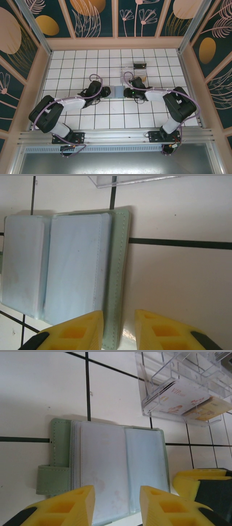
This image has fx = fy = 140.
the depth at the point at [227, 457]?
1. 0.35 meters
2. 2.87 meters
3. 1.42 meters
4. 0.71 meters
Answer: 1
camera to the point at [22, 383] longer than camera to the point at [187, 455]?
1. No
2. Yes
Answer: 1
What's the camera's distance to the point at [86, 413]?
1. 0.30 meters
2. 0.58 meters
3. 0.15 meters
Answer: 3
